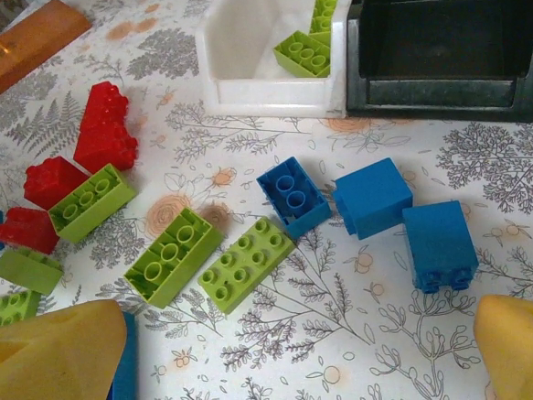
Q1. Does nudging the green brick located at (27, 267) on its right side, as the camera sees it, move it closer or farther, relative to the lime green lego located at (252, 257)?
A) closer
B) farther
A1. B

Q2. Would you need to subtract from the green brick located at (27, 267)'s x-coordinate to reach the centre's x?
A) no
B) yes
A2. A

